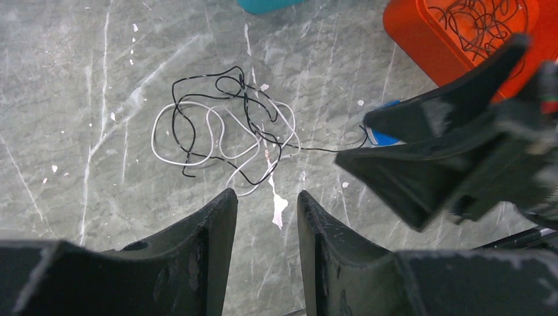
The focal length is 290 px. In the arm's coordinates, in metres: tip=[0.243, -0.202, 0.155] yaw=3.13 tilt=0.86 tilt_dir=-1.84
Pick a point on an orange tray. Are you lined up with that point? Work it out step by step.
Orange tray: pixel (466, 36)
Spot straight below the gripper: (230, 167)
Gap right in the image ≈ 0.286 m
Gap up in the image ≈ 0.160 m
Image right, in the arm's axes = (cos(yaw), sin(yaw)) = (cos(3.13), sin(3.13)) = (-1.000, 0.012)
Image up, in the arm's axes = (-sin(yaw), cos(yaw)) = (-0.012, -1.000)
Move = gap right × image right + gap up × image up = 0.286 × (-1.000, 0.012) + 0.160 × (-0.012, -1.000) = (-0.288, -0.157) m
New position = tip + move = (0.243, -0.202) + (-0.288, -0.157) = (-0.045, -0.359) m
Distance to move = √((-0.288)² + (-0.157)²) = 0.328 m
Lined up (within 0.02 m)? 0.328 ≥ 0.02, so no
